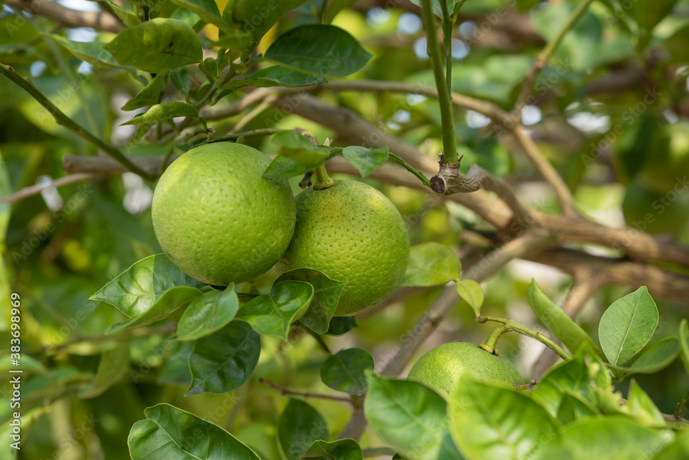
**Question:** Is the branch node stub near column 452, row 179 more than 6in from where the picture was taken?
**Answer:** Yes

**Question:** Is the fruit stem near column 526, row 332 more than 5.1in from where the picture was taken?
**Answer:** Yes

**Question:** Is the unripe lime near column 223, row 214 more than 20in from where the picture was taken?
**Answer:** No

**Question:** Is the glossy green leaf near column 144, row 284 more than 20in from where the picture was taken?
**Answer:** No

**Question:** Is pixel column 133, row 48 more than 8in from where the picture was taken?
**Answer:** Yes

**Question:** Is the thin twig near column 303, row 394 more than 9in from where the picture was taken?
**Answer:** Yes

